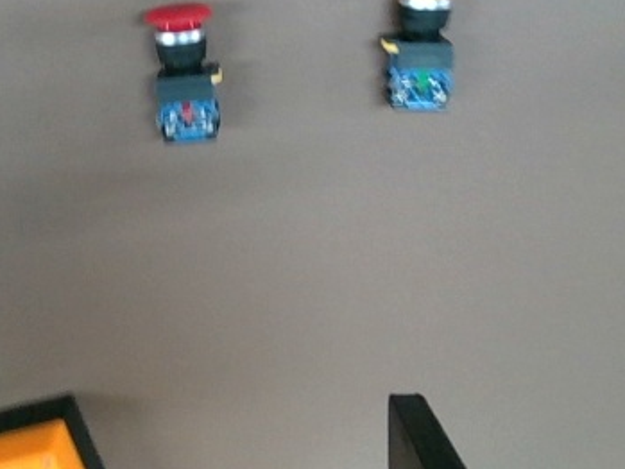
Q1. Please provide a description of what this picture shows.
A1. Two push button switches with blue lower sections lie on a plain greyish surface, with an orange and black object in the lower-left corner and a dark object at the bottom edge.

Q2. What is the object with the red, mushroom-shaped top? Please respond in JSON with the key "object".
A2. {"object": "push button switch"}

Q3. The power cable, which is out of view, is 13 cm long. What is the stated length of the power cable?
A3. It is 13 cm.

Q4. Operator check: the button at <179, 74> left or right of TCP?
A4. Left.

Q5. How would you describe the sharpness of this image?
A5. The image is somewhat soft and slightly blurry.

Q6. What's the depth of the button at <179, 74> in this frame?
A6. 39.7 cm.

